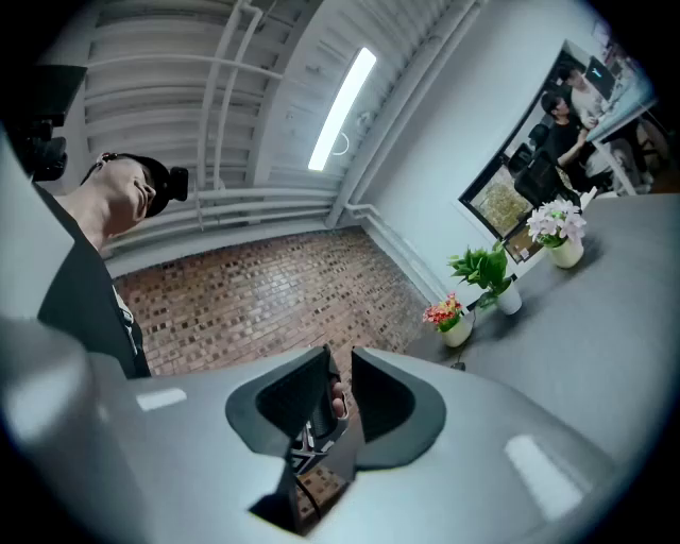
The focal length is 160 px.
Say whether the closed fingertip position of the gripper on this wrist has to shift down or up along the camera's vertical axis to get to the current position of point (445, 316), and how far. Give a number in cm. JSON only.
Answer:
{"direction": "down", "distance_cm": 12.3}

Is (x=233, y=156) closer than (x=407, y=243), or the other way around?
(x=233, y=156)

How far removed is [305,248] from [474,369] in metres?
1.93

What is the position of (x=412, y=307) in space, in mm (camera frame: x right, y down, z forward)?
(1069, 554, 2186)

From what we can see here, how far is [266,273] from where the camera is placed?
5.022ft

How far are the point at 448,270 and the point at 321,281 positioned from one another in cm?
186.1

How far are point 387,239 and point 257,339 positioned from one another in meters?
2.21

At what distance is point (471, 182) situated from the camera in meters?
1.61

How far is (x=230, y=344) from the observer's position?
1.01m

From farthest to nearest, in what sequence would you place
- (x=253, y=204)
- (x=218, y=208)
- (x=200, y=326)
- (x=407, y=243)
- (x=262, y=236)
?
(x=407, y=243)
(x=262, y=236)
(x=253, y=204)
(x=218, y=208)
(x=200, y=326)

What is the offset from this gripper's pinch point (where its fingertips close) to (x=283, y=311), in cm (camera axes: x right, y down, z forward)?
(-49.7, 32.7, 126.8)

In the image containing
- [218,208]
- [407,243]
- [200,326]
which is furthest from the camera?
[407,243]

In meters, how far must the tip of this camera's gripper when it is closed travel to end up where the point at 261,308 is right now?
1.40

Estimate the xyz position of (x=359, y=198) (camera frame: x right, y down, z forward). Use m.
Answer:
(0.306, -1.074, 2.285)

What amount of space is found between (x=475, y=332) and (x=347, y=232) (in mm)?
2365

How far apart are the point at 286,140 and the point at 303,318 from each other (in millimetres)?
1918

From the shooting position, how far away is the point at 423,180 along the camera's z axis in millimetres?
2006

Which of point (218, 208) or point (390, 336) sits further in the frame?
point (390, 336)

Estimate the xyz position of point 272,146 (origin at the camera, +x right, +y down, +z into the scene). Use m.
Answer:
(-0.638, -1.183, 1.250)

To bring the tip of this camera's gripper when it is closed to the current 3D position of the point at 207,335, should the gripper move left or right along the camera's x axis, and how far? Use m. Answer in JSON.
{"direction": "left", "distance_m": 0.991}

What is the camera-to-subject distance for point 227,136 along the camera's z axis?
108.1 cm

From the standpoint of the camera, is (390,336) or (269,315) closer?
(269,315)

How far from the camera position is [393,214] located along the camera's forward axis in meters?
2.45

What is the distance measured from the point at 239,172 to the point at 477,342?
7.735 ft

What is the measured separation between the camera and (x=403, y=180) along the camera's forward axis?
86.24 inches

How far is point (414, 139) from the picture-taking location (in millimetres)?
1857

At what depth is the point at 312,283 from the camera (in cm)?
171.1
